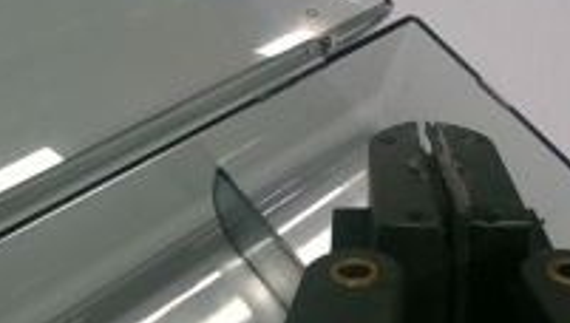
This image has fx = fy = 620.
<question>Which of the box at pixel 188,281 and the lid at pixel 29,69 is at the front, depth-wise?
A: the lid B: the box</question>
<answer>B</answer>
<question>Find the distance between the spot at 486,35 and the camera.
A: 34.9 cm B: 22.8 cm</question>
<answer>B</answer>
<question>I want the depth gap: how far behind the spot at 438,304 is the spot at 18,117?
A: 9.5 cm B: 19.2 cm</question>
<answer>A</answer>
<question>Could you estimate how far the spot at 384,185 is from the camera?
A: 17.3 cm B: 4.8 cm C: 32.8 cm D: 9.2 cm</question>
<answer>D</answer>
